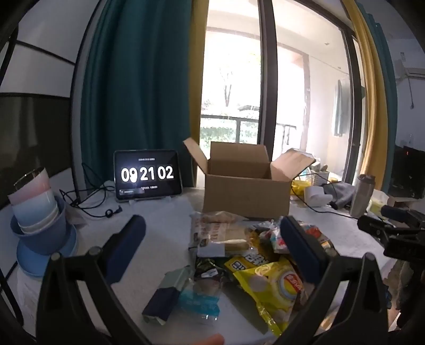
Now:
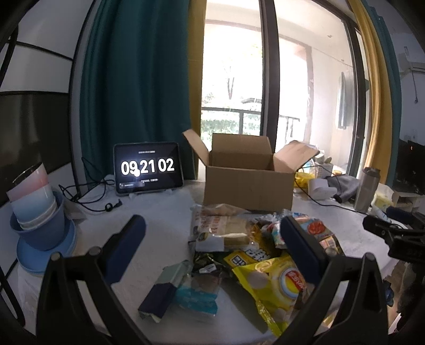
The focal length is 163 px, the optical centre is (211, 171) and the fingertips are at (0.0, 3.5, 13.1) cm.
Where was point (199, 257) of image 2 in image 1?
[201, 262]
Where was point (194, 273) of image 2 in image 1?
[196, 277]
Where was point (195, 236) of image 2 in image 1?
[195, 242]
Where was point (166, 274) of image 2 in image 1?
[169, 279]
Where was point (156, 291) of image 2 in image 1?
[159, 295]
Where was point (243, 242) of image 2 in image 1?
[243, 248]
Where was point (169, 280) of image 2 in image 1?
[173, 285]
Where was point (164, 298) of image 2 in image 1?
[168, 302]
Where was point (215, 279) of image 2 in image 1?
[217, 283]
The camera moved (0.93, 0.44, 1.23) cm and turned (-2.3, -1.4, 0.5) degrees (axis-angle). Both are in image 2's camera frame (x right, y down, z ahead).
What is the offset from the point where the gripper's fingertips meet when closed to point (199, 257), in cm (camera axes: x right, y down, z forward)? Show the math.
Match in image 1: (201, 262)
Lens distortion: too large to triangulate
Depth ≈ 24.2 cm
Right of the camera ≈ -2.0 cm
Down from the camera ≈ 14.2 cm
Offset = (right, down, depth) − fingertips = (-2.0, 14.2, 24.2) − (0.0, 3.5, 13.1) = (-2.0, 10.7, 11.1) cm
Between the fingers? no
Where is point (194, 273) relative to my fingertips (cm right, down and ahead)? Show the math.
Match in image 1: (196, 277)
Lens distortion: too large to triangulate
Depth ≈ 21.4 cm
Right of the camera ≈ -2.7 cm
Down from the camera ≈ 15.6 cm
Offset = (right, down, depth) − fingertips = (-2.7, 15.6, 21.4) − (0.0, 3.5, 13.1) = (-2.7, 12.1, 8.3) cm
Between the fingers? no
